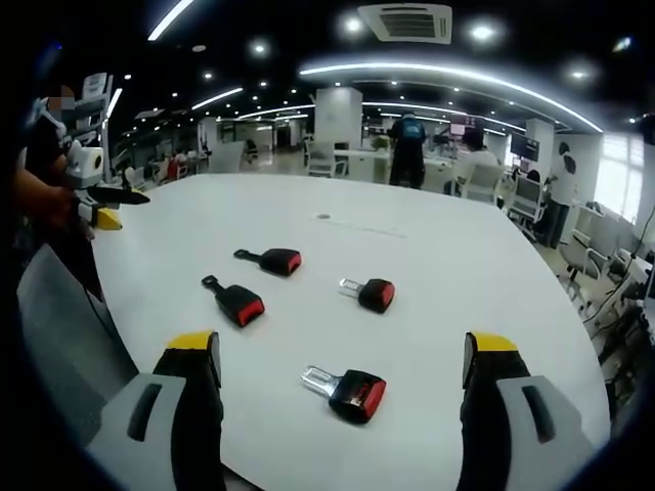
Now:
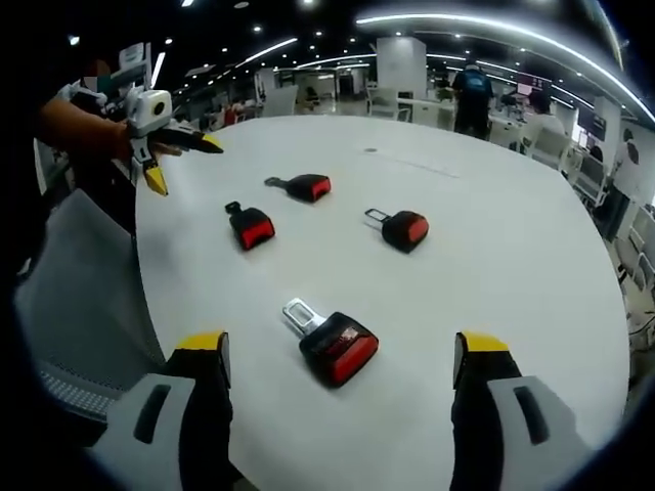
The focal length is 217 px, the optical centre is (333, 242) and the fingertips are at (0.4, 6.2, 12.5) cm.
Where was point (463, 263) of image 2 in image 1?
[428, 313]
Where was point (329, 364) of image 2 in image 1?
[358, 408]
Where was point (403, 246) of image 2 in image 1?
[379, 308]
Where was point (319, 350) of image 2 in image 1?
[348, 400]
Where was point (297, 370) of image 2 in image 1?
[330, 420]
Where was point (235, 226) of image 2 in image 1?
[226, 305]
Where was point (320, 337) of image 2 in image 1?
[344, 390]
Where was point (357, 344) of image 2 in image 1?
[374, 388]
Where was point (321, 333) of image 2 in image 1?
[344, 388]
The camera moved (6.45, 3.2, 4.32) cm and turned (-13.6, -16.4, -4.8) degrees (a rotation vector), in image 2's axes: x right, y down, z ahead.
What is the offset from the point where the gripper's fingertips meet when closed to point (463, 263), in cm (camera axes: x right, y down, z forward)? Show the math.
In image 1: (428, 313)
Lens distortion: too large to triangulate
Estimated depth ≈ 22.3 cm
Right of the camera ≈ 15.3 cm
Down from the camera ≈ 2.5 cm
From the fingertips = (right, down, depth) − fingertips = (15.3, 2.5, 22.3) − (0.4, 6.2, 12.5) = (14.9, -3.7, 9.8) cm
If I closed now, would that point be between the fingertips? no
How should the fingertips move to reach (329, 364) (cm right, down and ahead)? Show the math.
In image 1: (358, 408)
Lens distortion: large, but it mostly cancels out here
Without the rotation = (358, 408) rotated by (13.6, 16.4, 4.8) degrees = (405, 349)
Parallax in x = 405 − 329 = 76 px
Pixels from centre = 405 − 333 = 72 px
Depth = (focal length × move right − pixels from centre × move ahead) ÷ parallax = (217 × 6.45 − 72 × 4.32) ÷ 76 = (1399.65 − 311.04) ÷ 76 = 1088.61 ÷ 76 = 14.3 cm
Right of the camera ≈ -0.4 cm
Down from the camera ≈ 9.1 cm
From the fingertips = (right, down, depth) − fingertips = (-0.4, 9.1, 14.3) − (0.4, 6.2, 12.5) = (-0.8, 2.9, 1.8) cm
If I closed now, would that point be between the fingertips? no
